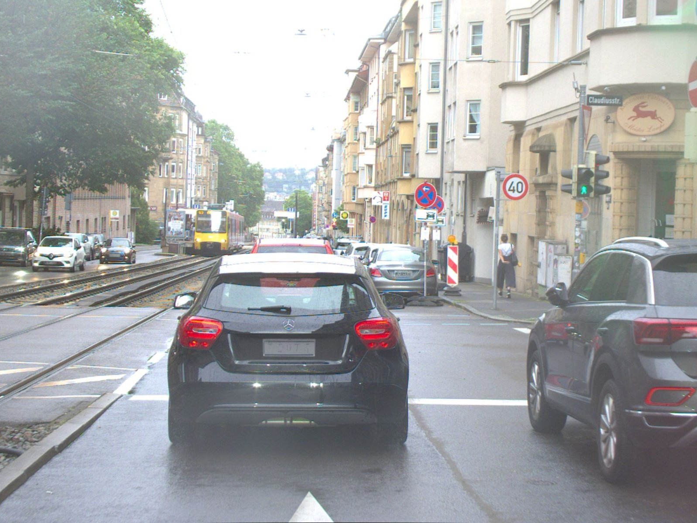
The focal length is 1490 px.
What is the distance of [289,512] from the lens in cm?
839

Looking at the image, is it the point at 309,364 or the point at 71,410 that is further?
the point at 71,410

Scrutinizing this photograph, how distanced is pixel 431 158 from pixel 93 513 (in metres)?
60.2

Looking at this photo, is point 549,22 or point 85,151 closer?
point 549,22

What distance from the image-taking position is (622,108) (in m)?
31.4

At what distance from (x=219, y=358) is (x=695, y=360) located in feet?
10.8

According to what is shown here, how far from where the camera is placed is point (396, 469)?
33.2 ft

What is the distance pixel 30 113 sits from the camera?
5039 cm

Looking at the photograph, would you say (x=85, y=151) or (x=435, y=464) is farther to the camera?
(x=85, y=151)

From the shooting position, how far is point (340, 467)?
10265 mm

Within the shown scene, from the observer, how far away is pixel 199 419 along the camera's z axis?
1024 centimetres

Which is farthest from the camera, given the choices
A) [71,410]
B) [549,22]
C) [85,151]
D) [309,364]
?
[85,151]

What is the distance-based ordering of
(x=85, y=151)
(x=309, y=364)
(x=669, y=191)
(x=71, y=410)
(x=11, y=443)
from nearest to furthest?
1. (x=309, y=364)
2. (x=11, y=443)
3. (x=71, y=410)
4. (x=669, y=191)
5. (x=85, y=151)

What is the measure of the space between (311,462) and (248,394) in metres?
0.63

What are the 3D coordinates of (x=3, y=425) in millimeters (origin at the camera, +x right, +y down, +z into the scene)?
(-2727, 1289, 11762)

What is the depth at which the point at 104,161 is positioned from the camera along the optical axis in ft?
248

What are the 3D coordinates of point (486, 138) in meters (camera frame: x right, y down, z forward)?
(4.81, -4.24, 52.13)

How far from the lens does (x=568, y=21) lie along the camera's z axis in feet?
130

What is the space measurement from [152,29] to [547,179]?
3613 cm

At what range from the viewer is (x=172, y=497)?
905cm

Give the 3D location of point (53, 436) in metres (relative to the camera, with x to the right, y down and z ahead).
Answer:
(-2.26, 1.33, 11.40)

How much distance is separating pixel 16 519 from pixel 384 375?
311 cm

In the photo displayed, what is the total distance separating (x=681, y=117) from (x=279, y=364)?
20.4 meters
